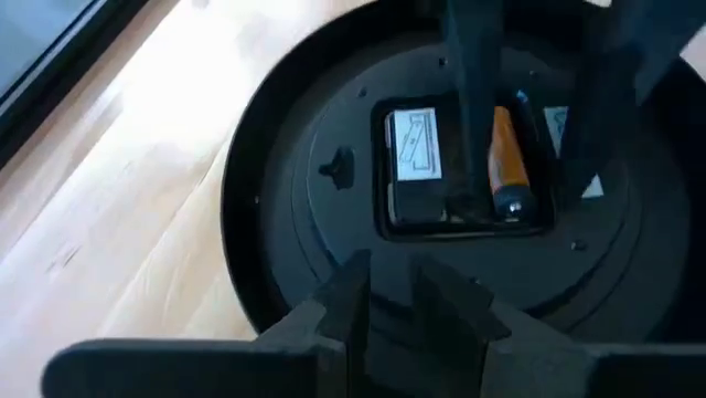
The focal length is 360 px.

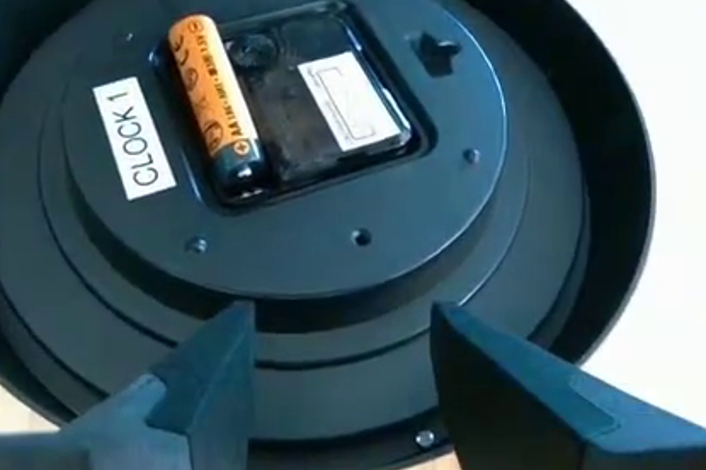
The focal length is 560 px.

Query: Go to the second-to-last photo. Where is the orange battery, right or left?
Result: right
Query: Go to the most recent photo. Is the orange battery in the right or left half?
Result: left
